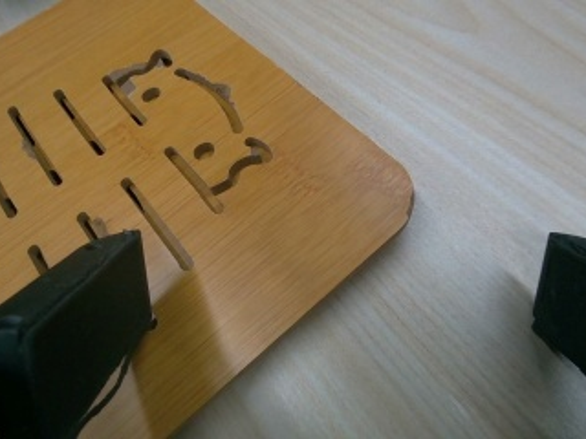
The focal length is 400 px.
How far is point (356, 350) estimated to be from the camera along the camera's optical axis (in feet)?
0.318

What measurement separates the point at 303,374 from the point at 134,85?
0.097 metres

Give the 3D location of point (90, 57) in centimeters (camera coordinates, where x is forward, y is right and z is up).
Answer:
(13.1, -6.6, 5.3)

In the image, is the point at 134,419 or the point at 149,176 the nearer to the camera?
the point at 134,419

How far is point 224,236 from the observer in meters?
0.096

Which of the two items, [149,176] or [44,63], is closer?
[149,176]

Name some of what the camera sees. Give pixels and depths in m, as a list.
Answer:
- bamboo board (193, 172): 0.105 m

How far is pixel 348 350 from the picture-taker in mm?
97

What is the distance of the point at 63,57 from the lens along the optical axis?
5.25 inches

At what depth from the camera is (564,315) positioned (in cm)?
7.5

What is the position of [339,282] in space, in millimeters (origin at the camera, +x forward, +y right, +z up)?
(89, 11, -14)

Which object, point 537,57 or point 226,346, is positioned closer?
point 226,346

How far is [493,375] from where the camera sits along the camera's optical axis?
9.0cm

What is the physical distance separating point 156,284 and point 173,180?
2.8 cm

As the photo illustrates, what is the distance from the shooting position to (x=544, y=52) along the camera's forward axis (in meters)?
0.128

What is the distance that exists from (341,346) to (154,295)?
4.6 centimetres

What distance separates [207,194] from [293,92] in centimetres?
3.7

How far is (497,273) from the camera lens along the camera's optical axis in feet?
0.328
